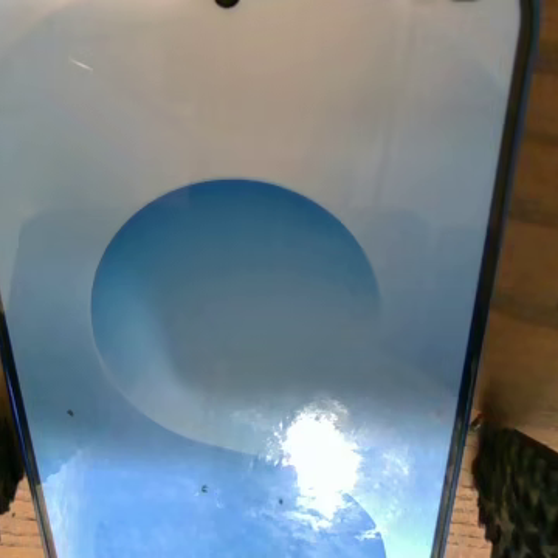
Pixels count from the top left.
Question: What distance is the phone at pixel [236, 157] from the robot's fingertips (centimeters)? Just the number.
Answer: 5.8

